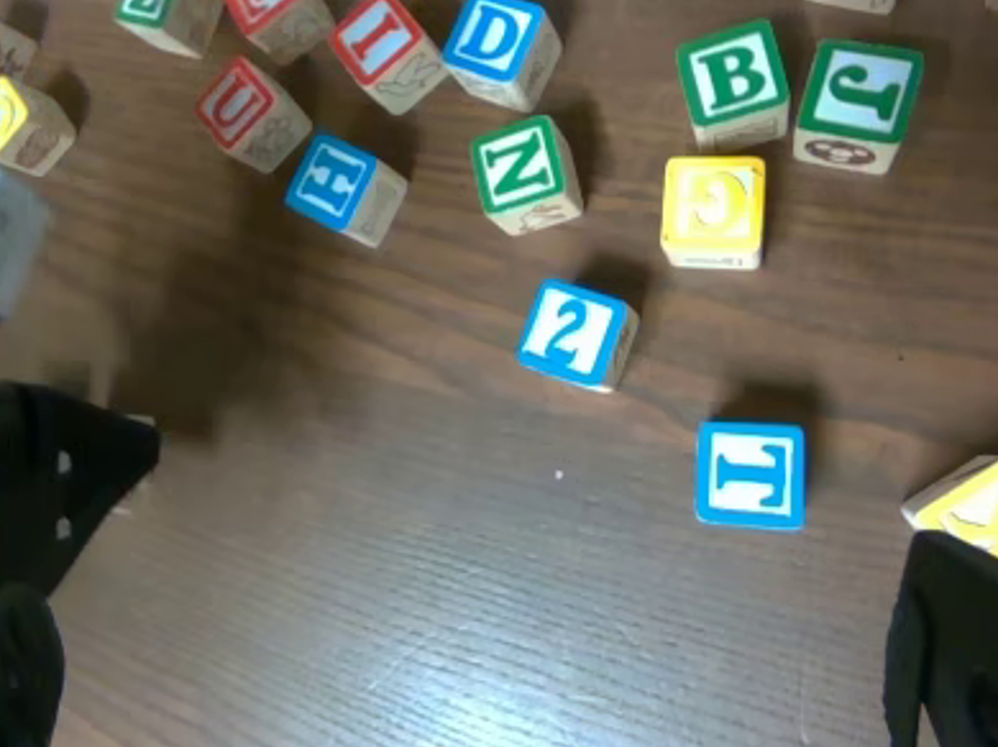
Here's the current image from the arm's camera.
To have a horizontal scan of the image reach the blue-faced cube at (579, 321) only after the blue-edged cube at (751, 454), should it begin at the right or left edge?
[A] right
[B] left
[A]
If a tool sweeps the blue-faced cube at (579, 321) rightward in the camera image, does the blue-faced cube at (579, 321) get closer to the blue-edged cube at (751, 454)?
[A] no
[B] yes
[B]
